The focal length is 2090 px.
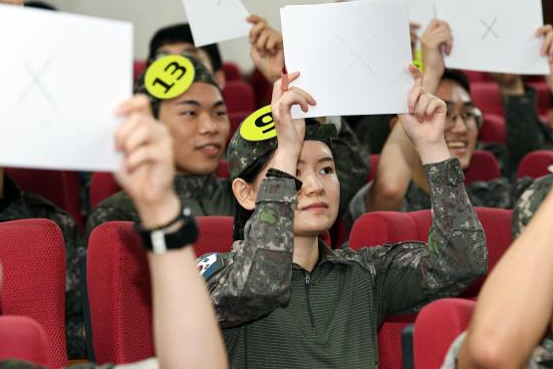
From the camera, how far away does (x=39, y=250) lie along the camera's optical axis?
15.7 feet

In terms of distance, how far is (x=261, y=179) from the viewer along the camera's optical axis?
4.72 m

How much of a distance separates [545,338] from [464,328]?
17cm

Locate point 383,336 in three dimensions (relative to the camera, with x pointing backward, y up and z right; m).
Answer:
(-4.78, -0.35, 0.24)

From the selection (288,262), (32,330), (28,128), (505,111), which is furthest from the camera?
(505,111)

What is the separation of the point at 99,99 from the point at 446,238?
176cm

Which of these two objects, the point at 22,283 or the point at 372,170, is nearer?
the point at 22,283

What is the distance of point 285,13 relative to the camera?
14.9 feet

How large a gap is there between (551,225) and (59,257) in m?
1.99

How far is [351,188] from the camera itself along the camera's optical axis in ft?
22.4

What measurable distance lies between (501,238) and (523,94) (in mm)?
3690

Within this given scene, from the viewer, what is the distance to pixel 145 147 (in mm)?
2744

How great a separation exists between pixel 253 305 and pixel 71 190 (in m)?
3.67

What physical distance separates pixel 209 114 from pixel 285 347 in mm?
2582

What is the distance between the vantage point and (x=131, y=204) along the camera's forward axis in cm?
611

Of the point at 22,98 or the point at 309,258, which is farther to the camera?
the point at 309,258

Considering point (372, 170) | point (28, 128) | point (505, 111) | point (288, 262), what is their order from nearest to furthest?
point (28, 128) < point (288, 262) < point (372, 170) < point (505, 111)

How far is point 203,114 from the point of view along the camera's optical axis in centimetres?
682

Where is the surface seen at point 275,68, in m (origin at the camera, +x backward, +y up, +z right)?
(-6.64, 0.37, 0.00)

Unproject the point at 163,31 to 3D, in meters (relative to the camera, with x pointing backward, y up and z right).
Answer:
(-9.19, 0.67, -0.49)

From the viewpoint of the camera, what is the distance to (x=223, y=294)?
4.23 metres

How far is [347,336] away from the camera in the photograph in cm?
443

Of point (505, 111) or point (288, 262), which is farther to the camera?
point (505, 111)
